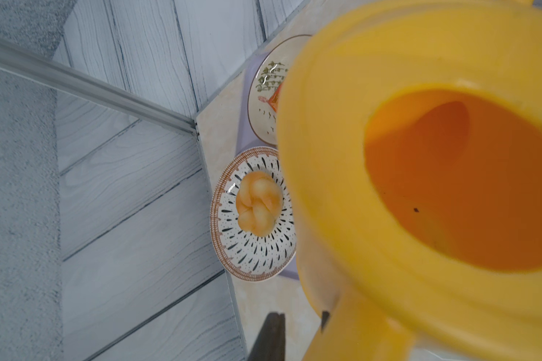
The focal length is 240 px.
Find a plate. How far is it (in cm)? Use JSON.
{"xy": [254, 258], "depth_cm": 40.1}
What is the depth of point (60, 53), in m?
0.413
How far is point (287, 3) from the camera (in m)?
0.463
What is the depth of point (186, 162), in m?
0.566
